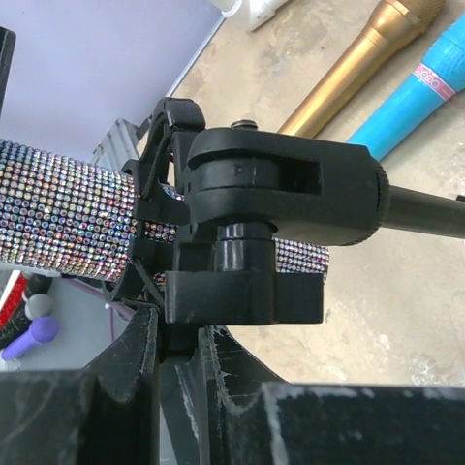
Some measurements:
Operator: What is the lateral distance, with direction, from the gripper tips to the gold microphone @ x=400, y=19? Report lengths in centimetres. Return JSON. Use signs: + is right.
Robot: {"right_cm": 18.3}
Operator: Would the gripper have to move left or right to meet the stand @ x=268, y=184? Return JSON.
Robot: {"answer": "right"}
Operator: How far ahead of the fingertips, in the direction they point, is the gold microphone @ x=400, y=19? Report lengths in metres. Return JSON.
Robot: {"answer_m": 0.293}
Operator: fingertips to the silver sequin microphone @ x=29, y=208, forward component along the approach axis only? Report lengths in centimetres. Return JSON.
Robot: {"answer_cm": 0.8}
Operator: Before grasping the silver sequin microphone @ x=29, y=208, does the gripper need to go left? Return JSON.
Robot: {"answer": true}
